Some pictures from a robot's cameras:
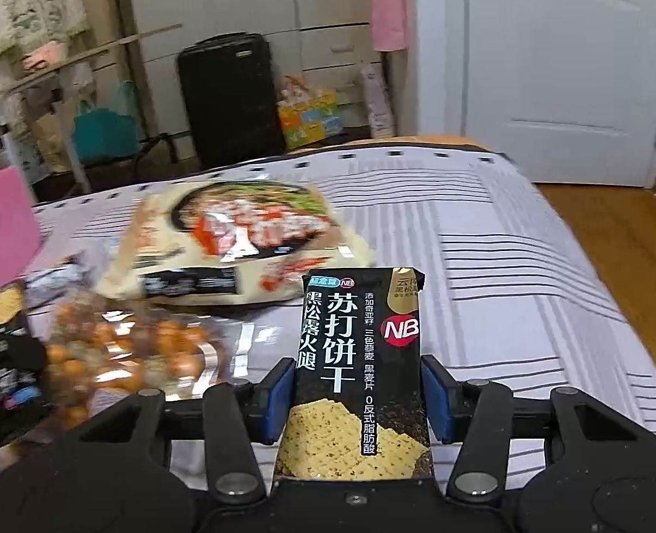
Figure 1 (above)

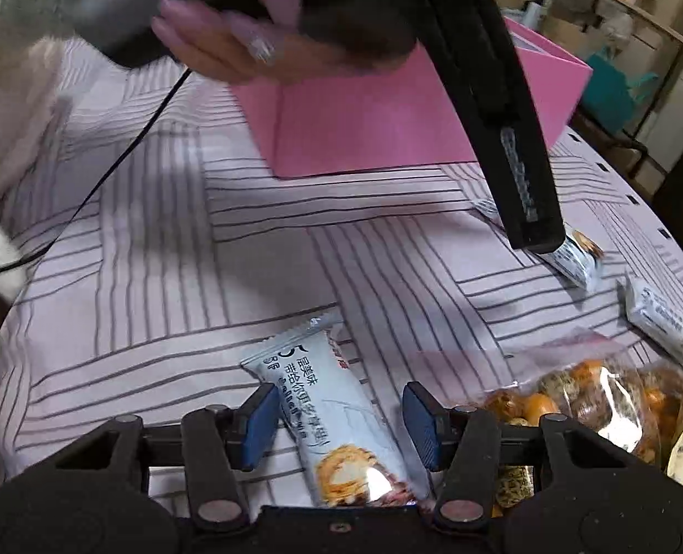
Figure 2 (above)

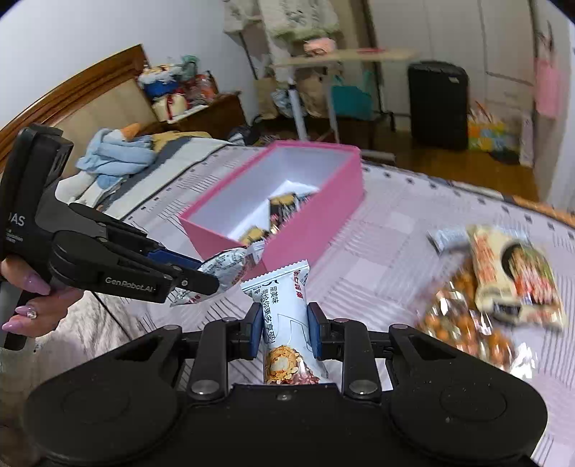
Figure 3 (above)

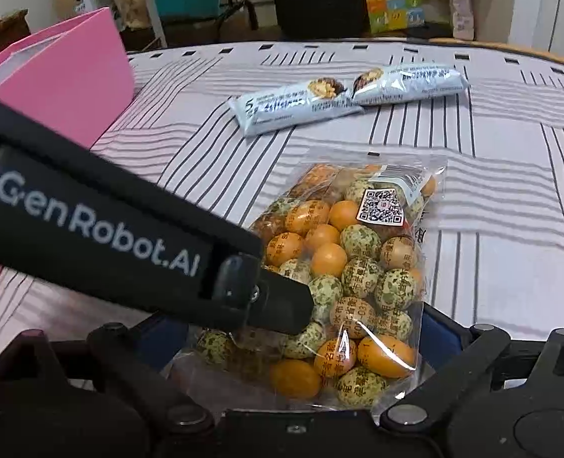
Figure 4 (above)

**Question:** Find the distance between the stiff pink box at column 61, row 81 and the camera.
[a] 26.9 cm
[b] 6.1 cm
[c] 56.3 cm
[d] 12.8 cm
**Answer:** [a] 26.9 cm

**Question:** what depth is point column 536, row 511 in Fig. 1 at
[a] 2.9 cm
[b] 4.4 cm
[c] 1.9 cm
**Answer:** [b] 4.4 cm

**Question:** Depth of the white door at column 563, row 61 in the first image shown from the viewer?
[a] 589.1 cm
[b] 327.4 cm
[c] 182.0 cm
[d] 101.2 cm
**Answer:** [d] 101.2 cm

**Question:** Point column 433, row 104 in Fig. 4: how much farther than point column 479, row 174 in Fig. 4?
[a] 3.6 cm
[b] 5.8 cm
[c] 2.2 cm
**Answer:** [b] 5.8 cm

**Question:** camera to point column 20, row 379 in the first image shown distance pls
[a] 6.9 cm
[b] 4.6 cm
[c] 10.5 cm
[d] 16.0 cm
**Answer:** [d] 16.0 cm

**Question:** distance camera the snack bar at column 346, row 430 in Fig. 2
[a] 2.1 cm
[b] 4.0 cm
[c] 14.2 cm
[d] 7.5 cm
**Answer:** [c] 14.2 cm

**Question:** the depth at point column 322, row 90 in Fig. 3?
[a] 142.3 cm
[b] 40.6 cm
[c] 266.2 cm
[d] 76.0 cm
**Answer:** [a] 142.3 cm

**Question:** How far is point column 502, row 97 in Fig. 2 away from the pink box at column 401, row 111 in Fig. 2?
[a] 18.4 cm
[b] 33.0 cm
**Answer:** [a] 18.4 cm

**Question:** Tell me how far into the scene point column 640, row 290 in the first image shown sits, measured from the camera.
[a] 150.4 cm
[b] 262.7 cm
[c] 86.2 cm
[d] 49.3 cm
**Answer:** [c] 86.2 cm

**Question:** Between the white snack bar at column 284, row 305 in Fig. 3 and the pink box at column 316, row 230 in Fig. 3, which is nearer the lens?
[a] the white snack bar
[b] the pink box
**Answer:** [a] the white snack bar

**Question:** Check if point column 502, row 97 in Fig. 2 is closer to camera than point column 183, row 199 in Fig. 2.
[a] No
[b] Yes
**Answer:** [b] Yes

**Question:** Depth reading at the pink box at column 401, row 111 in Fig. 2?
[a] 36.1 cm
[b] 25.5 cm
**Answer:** [b] 25.5 cm

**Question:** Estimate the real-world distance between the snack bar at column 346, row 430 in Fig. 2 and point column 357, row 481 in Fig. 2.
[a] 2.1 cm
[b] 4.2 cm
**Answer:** [a] 2.1 cm

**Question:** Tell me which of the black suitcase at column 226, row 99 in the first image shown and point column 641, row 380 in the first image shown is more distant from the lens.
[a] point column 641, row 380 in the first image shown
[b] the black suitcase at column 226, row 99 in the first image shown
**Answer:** [b] the black suitcase at column 226, row 99 in the first image shown

